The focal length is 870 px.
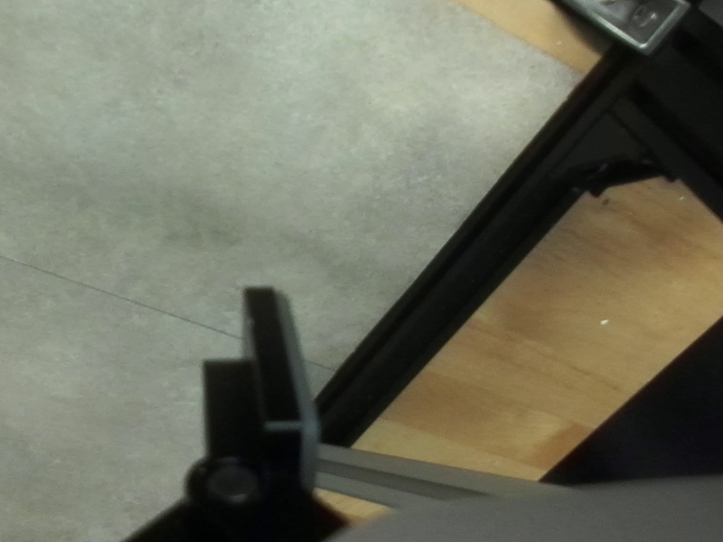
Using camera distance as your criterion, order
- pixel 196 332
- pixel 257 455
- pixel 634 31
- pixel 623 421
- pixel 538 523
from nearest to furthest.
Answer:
pixel 538 523 < pixel 257 455 < pixel 634 31 < pixel 196 332 < pixel 623 421

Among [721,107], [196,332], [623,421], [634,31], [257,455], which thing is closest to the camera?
[257,455]

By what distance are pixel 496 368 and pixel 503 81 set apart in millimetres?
154

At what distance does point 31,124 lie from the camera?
0.972ft

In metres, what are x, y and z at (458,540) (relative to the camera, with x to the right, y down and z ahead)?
(0.009, 0.025, 0.081)

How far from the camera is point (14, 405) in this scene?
0.38m

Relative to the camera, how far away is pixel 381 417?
43.9cm

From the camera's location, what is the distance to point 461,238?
369mm

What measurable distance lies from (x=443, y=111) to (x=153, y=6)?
0.375ft

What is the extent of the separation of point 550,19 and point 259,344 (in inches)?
9.12

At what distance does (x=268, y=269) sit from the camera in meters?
0.36

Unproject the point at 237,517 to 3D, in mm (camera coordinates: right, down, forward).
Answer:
(-15, 29, 101)

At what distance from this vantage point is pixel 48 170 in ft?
1.01

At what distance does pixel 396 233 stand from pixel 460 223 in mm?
26

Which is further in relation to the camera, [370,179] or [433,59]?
[370,179]

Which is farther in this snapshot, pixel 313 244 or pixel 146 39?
pixel 313 244

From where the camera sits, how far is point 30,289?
1.113ft

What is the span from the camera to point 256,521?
100mm

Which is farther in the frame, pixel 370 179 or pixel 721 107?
pixel 370 179

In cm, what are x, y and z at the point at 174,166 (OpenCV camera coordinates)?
(-7.0, -3.9, 32.0)

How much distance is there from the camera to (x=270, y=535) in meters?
0.10

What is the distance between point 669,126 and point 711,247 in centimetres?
12.7

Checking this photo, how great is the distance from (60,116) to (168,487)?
0.21 m
